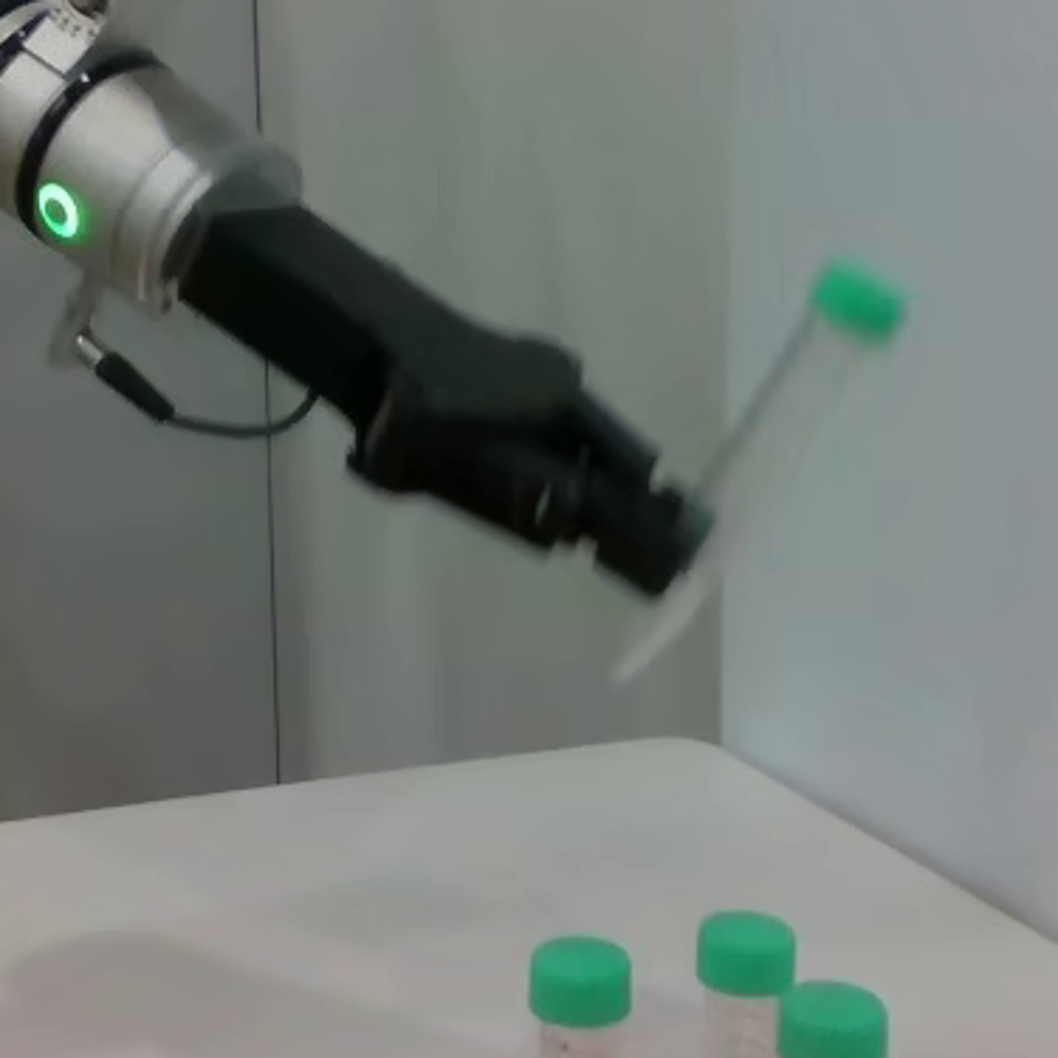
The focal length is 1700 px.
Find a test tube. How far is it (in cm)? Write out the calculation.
Pixel: (579, 997)
Edges: (540, 1024), (624, 1024)
Size in pixels = 624 - 540 = 84 px
Real size: about 1.8 cm
Distance from the camera = focal length * real size / size in pixels = 1700 * 1.8 / 84 = 36.4 cm
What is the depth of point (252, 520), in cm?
197.9
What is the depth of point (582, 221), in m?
1.172
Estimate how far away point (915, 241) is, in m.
0.770
